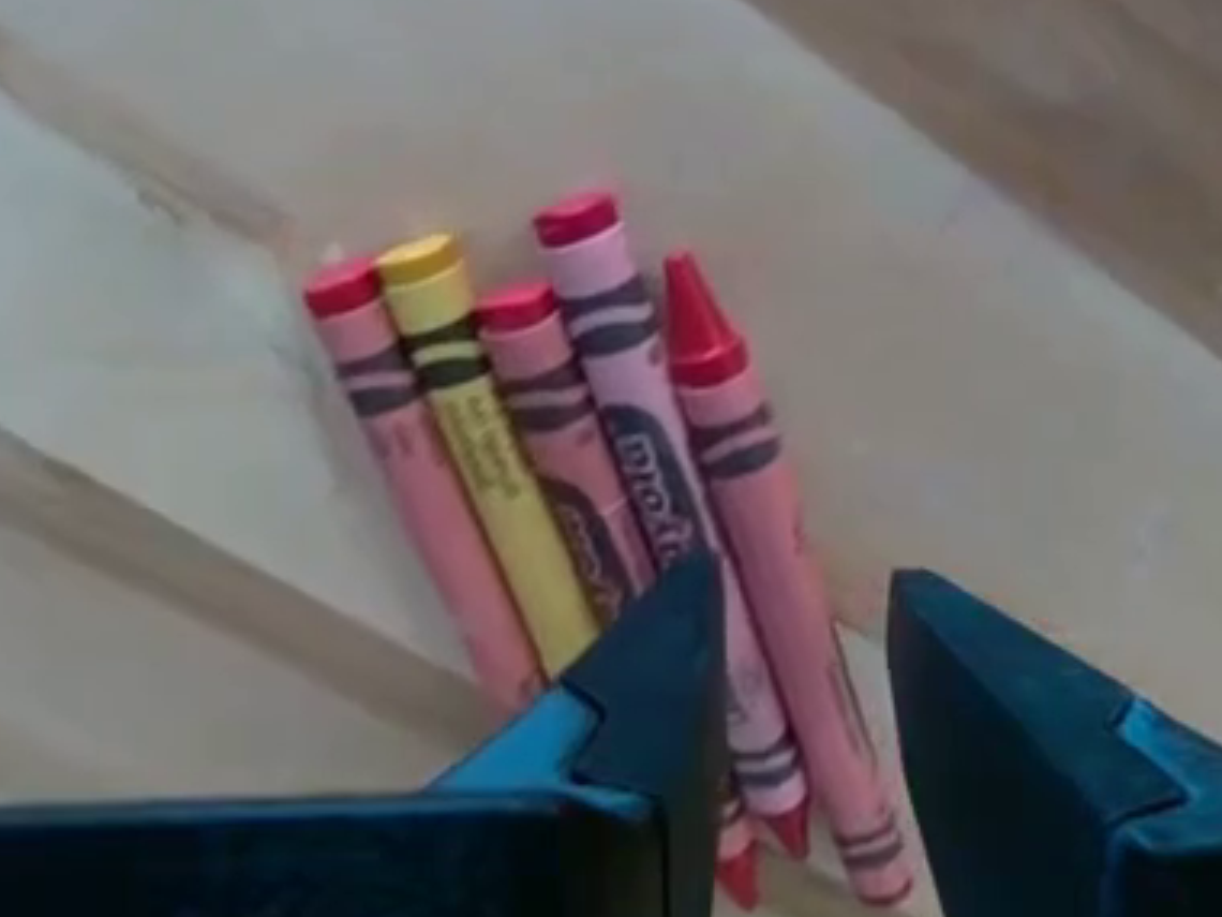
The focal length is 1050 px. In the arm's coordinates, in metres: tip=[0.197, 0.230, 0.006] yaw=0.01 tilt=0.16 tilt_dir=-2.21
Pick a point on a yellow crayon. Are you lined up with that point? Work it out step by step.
Yellow crayon: pixel (426, 275)
Spot straight below the gripper: (835, 527)
Offset right in the picture: about -0.043 m
Offset up in the picture: about 0.031 m
Picture right, in the arm's axes = (cos(yaw), sin(yaw)) = (cos(0.01), sin(0.01)) = (1.000, 0.010)
Picture up, in the arm's axes = (-sin(yaw), cos(yaw)) = (-0.010, 1.000)
Move = offset right * picture right + offset up * picture up = -0.043 * (1.000, 0.010) + 0.031 * (-0.010, 1.000) = (-0.043, 0.031) m
Target = tip + move = (0.197, 0.230) + (-0.043, 0.031) = (0.154, 0.261) m
Distance to move = sqrt((-0.043)^2 + 0.031^2) = 0.053 m
Lined up (within 0.02 m)? 0.053 >= 0.02, so no
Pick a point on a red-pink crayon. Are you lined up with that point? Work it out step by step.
Red-pink crayon: pixel (738, 452)
Spot straight below the gripper: (835, 527)
Offset right in the picture: about -0.011 m
Offset up in the picture: about 0.012 m
Picture right, in the arm's axes = (cos(yaw), sin(yaw)) = (cos(0.01), sin(0.01)) = (1.000, 0.010)
Picture up, in the arm's axes = (-sin(yaw), cos(yaw)) = (-0.010, 1.000)
Move = offset right * picture right + offset up * picture up = -0.011 * (1.000, 0.010) + 0.012 * (-0.010, 1.000) = (-0.011, 0.012) m
Target = tip + move = (0.197, 0.230) + (-0.011, 0.012) = (0.186, 0.242) m
Distance to move = sqrt((-0.011)^2 + 0.012^2) = 0.016 m
Lined up (within 0.02 m)? 0.016 < 0.02, so yes
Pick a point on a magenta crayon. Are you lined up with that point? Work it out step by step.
Magenta crayon: pixel (602, 294)
Spot straight below the gripper: (835, 527)
Offset right in the picture: about -0.024 m
Offset up in the picture: about 0.029 m
Picture right, in the arm's axes = (cos(yaw), sin(yaw)) = (cos(0.01), sin(0.01)) = (1.000, 0.010)
Picture up, in the arm's axes = (-sin(yaw), cos(yaw)) = (-0.010, 1.000)
Move = offset right * picture right + offset up * picture up = -0.024 * (1.000, 0.010) + 0.029 * (-0.010, 1.000) = (-0.024, 0.029) m
Target = tip + move = (0.197, 0.230) + (-0.024, 0.029) = (0.173, 0.259) m
Distance to move = sqrt((-0.024)^2 + 0.029^2) = 0.038 m
Lined up (within 0.02 m)? 0.038 >= 0.02, so no
